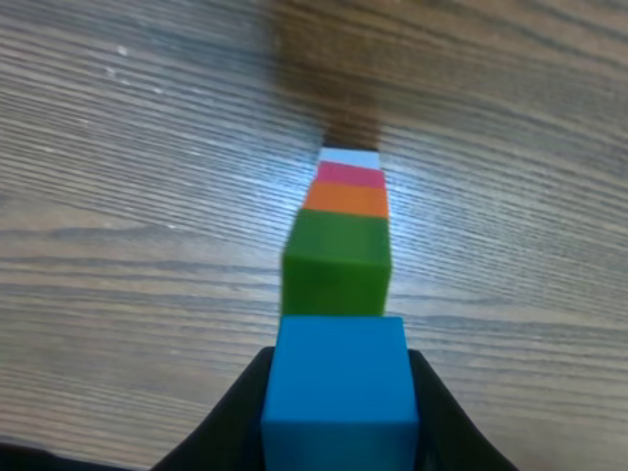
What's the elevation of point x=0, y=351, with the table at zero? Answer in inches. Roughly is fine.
Relative to the table, the height of point x=0, y=351 is 0 in.

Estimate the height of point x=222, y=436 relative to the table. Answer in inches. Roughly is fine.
Relative to the table, the height of point x=222, y=436 is 6 in.

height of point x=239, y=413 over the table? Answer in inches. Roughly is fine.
Point x=239, y=413 is 6 in above the table.

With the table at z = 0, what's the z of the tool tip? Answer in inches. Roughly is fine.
The tool tip's height over the table is 4 in.

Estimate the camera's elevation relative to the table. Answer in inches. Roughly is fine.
The camera is 7 in above the table.

